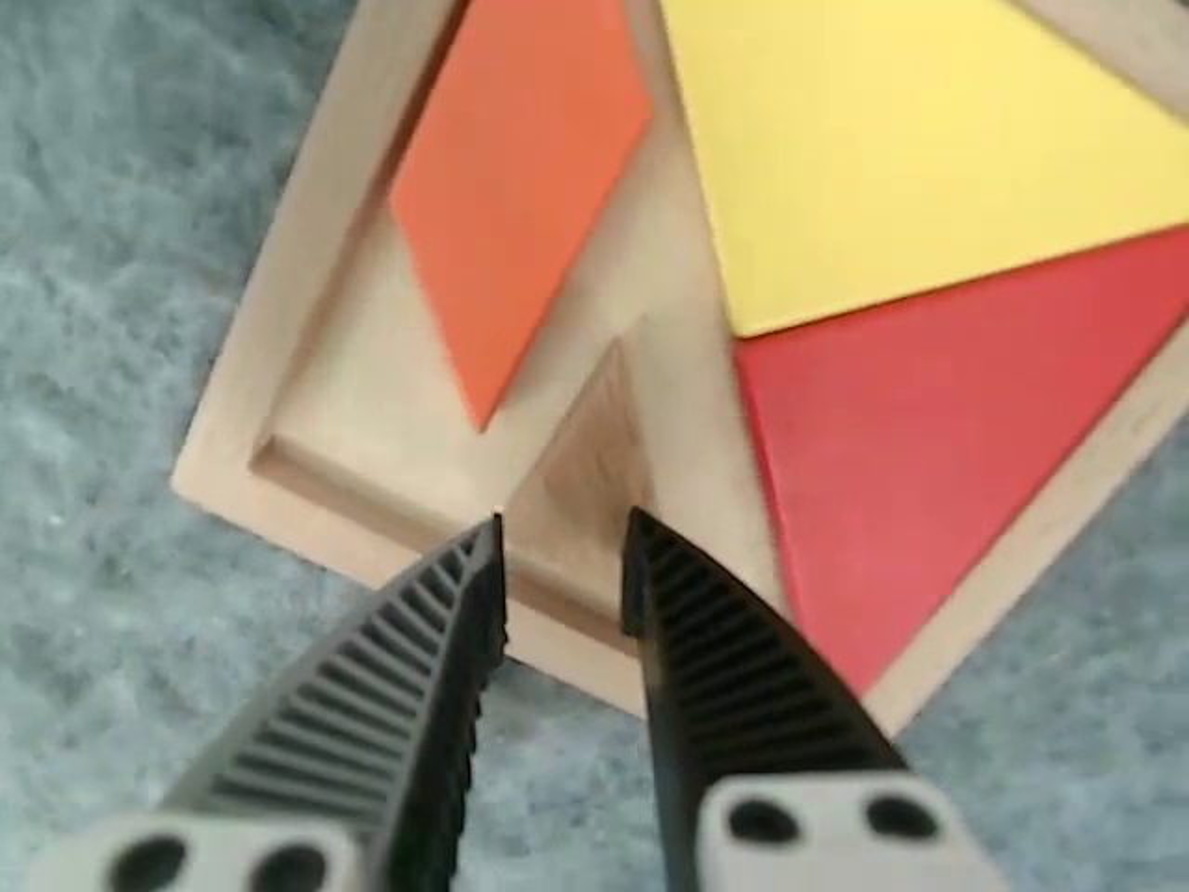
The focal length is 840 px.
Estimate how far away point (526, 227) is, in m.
0.10
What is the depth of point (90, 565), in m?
0.13
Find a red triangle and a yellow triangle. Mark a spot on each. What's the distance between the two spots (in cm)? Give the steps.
Red triangle: at (929, 446), depth: about 11.6 cm
Yellow triangle: at (890, 149), depth: about 10.3 cm
Gap across the image: about 3.8 cm
Depth gap = 11.6 - 10.3 = 1.3 cm
Total distance = sqrt(gap across the image^2 + depth gap^2) = sqrt(3.8^2 + 1.3^2) = 4.0 cm
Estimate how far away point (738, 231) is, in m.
0.11
